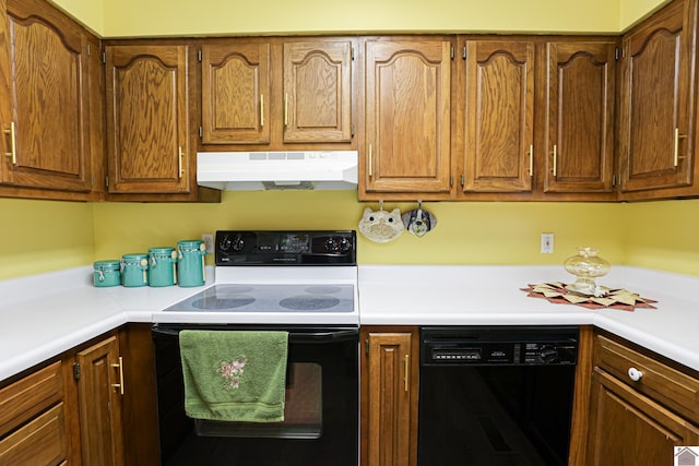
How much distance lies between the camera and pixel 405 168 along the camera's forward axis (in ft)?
5.15

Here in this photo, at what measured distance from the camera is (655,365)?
104 cm

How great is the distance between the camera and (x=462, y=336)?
4.21 feet

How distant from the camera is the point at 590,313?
50.7 inches

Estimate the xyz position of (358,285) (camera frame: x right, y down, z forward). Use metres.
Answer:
(0.05, 0.28, 1.81)

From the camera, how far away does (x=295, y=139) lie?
1568mm

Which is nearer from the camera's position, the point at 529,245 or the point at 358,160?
the point at 358,160

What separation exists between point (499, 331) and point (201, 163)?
1.42m

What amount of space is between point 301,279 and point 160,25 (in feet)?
4.54

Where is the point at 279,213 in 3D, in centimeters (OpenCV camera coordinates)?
(-39, -11, 191)

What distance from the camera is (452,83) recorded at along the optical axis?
61.2 inches

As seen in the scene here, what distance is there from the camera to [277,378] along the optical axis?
1.23 meters

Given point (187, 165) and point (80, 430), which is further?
point (187, 165)

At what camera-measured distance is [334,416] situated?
128cm

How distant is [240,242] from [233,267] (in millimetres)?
140

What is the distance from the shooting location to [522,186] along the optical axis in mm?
1568

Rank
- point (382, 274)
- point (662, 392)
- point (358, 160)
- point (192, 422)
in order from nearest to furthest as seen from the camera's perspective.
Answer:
point (662, 392), point (192, 422), point (358, 160), point (382, 274)

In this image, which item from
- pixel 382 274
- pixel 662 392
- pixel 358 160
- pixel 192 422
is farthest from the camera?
pixel 382 274

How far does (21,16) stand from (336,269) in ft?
5.22

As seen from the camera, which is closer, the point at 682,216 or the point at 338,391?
the point at 338,391

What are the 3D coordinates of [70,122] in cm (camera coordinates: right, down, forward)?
(-118, -46, 144)

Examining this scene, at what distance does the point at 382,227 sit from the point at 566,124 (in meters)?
0.98

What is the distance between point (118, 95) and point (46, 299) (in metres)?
0.98
